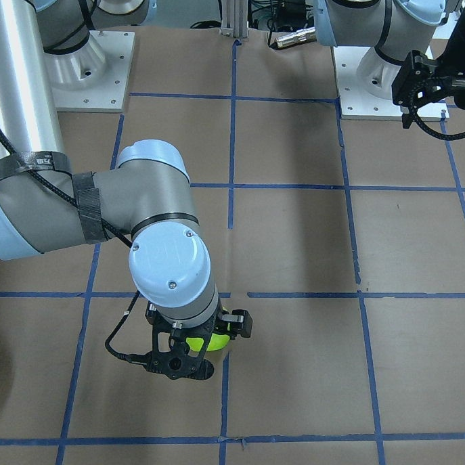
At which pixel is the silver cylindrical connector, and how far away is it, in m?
(300, 36), 1.173 m
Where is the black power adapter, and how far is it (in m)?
(292, 5), 2.229 m
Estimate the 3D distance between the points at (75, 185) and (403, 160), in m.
0.73
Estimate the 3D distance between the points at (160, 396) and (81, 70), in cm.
72.1
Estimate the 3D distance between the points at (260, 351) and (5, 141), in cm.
50.8
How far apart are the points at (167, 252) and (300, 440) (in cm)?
44.6
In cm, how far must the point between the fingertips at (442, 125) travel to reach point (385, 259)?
37.0
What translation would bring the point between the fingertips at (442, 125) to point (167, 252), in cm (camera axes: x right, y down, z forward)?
-31.3, 15.0, -12.8
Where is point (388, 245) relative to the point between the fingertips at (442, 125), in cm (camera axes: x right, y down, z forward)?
1.9, 16.3, 33.6
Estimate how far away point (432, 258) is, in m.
0.91
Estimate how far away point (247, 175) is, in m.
0.98
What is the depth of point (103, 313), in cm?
82.9
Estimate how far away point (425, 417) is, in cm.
76.7
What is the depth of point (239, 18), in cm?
114.5
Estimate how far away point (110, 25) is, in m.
0.97
